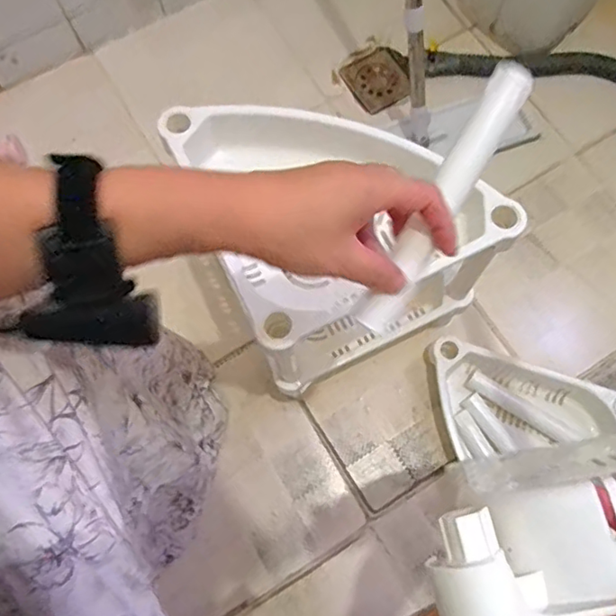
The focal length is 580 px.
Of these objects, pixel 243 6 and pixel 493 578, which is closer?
pixel 493 578

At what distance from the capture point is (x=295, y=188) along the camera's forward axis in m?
0.314

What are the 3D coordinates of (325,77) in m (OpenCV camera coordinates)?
(0.031, -0.407, 1.007)

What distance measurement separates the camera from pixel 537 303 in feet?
2.937

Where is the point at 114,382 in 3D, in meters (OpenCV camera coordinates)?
(-0.164, 0.063, 0.496)

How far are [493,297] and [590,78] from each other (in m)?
0.463

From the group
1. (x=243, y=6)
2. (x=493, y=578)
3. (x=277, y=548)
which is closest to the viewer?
(x=493, y=578)

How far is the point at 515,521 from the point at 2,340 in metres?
0.324

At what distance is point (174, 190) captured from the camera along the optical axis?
28.9 cm

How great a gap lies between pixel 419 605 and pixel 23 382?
603 millimetres

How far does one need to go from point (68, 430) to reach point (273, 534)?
0.475 meters

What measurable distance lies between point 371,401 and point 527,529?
0.554 m

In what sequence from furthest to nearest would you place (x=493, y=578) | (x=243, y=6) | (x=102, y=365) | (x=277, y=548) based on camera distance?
1. (x=243, y=6)
2. (x=277, y=548)
3. (x=102, y=365)
4. (x=493, y=578)

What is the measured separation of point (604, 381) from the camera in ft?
2.725

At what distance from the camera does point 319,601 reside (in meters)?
0.758

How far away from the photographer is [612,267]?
90.1cm

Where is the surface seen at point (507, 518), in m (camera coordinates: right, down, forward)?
(0.100, 0.105, 0.287)

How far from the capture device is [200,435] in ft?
2.534

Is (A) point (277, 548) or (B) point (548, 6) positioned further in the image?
(B) point (548, 6)

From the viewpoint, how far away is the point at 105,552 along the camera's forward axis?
35.6 cm

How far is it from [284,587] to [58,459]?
50.5cm

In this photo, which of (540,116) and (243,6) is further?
(243,6)

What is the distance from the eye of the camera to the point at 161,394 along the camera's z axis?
2.206 ft
